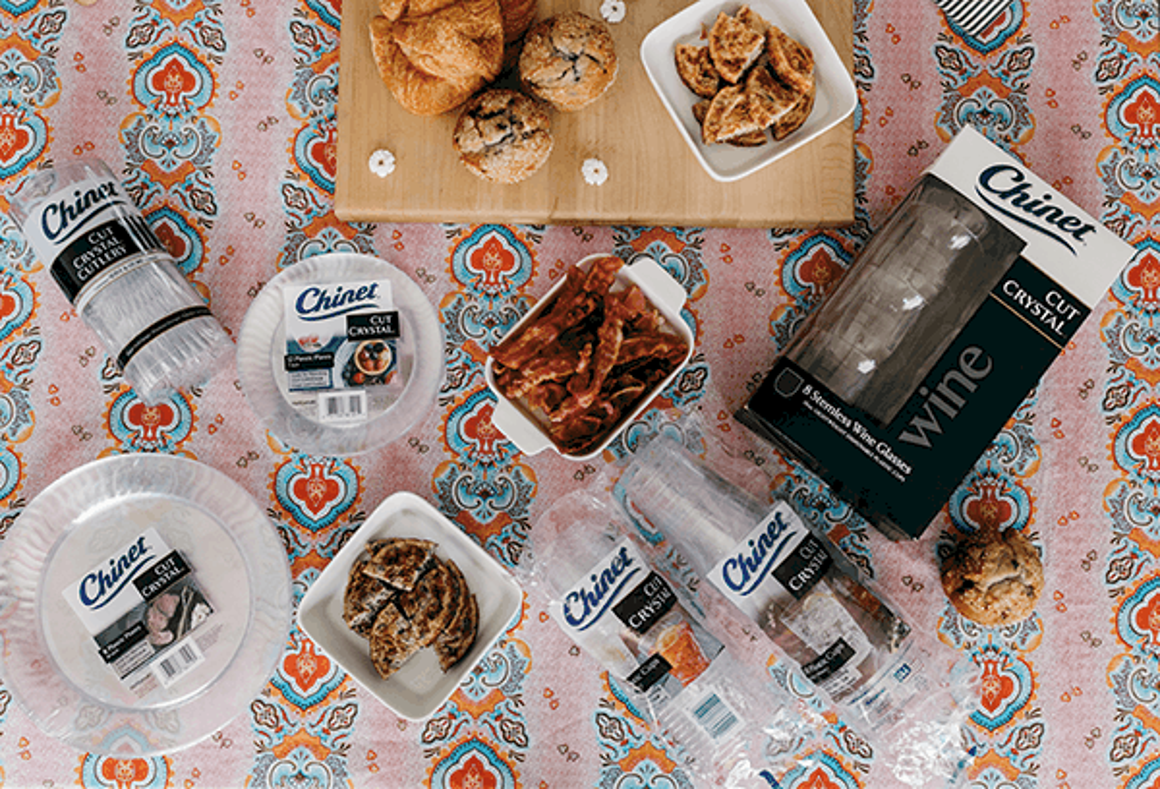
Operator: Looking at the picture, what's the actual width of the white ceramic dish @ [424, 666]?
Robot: 148 mm wide.
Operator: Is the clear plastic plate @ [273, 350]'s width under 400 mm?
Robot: yes
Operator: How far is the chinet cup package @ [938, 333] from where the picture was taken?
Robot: Somewhere near 756 mm.
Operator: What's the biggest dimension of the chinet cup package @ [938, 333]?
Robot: My estimate is 289 mm.
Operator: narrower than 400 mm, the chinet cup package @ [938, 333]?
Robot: yes
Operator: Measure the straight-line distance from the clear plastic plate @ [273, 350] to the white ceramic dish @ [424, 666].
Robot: That's roughly 301 mm.
